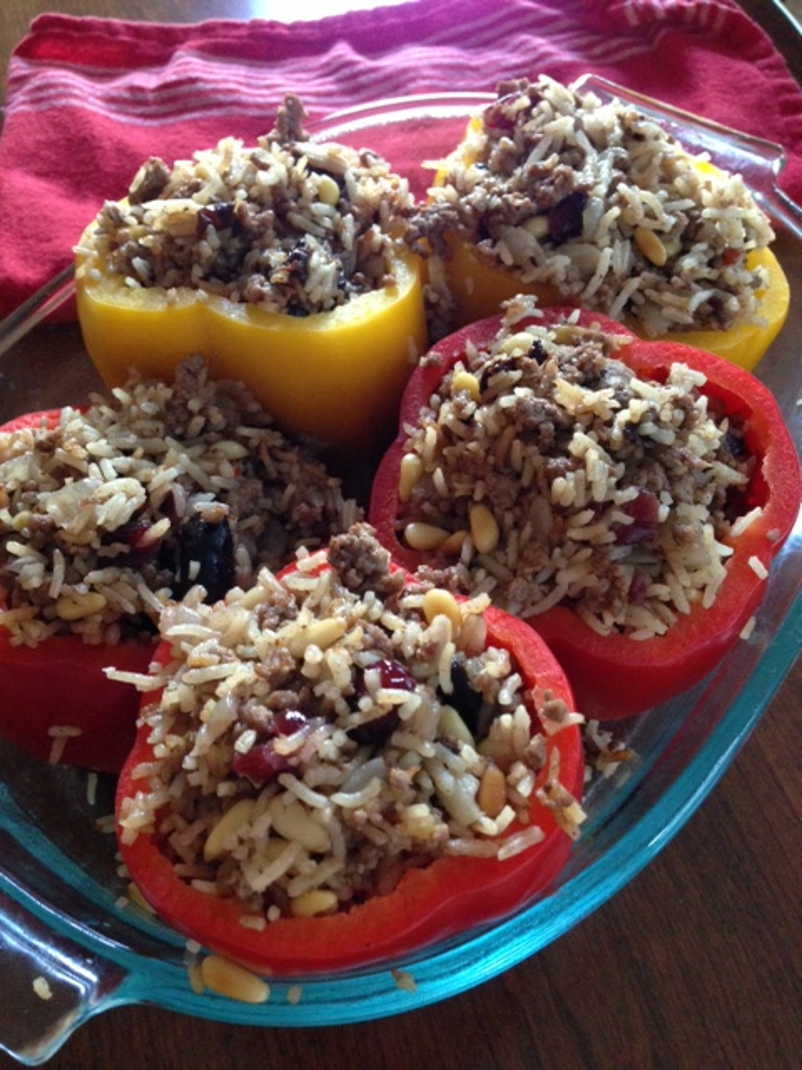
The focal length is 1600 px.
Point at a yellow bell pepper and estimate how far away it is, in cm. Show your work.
Position in the image: (503, 283)
Opposite edges: (450, 249), (781, 326)
Size in pixels = √((781 − 450)² + (326 − 249)²) = 340 px
Actual size ≈ 8.1 cm
Depth = focal length × actual size ÷ size in pixels = 1600 × 8.1 ÷ 340 = 38.1 cm
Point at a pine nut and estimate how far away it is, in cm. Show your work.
Position in the image: (233, 980)
Opposite edges: (201, 965), (268, 998)
Size in pixels = √((268 − 201)² + (998 − 965)²) = 75 px
Actual size ≈ 1.4 cm
Depth = focal length × actual size ÷ size in pixels = 1600 × 1.4 ÷ 75 = 29.9 cm
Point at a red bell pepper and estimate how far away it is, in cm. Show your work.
Position in the image: (415, 891)
Opposite edges: (181, 932), (582, 781)
Size in pixels = √((582 − 181)² + (932 − 781)²) = 428 px
Actual size ≈ 7.6 cm
Depth = focal length × actual size ÷ size in pixels = 1600 × 7.6 ÷ 428 = 28.4 cm
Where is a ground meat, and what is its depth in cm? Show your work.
Position in the image: (363, 562)
Opposite edges: (336, 535), (391, 591)
Size in pixels = √((391 − 336)² + (591 − 535)²) = 78 px
Actual size ≈ 1.5 cm
Depth = focal length × actual size ÷ size in pixels = 1600 × 1.5 ÷ 78 = 30.8 cm
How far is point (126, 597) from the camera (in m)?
0.33
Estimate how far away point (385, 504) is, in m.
0.35
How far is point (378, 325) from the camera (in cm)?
36.3
